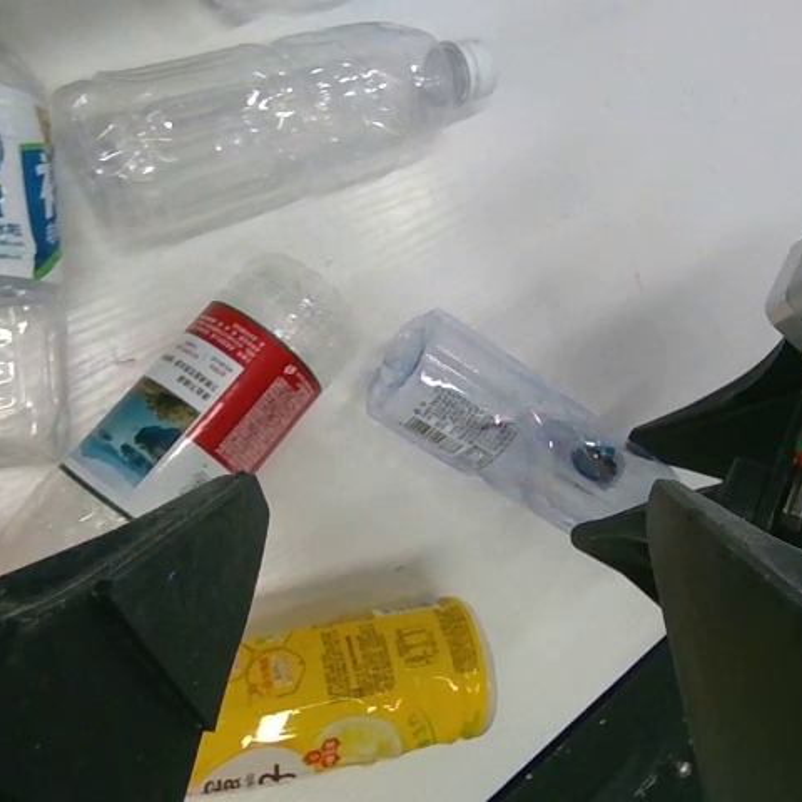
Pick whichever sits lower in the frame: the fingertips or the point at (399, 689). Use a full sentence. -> The point at (399, 689) is lower in the frame.
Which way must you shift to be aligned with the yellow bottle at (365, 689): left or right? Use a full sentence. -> To grasp the yellow bottle at (365, 689), the jaws have to slide left.
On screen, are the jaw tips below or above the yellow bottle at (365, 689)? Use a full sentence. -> In the picture, the jaw tips are above the yellow bottle at (365, 689).
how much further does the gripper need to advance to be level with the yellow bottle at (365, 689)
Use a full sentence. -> Moving straight along its axis, the tool tip reaches the level of the yellow bottle at (365, 689) after 2.0 cm.
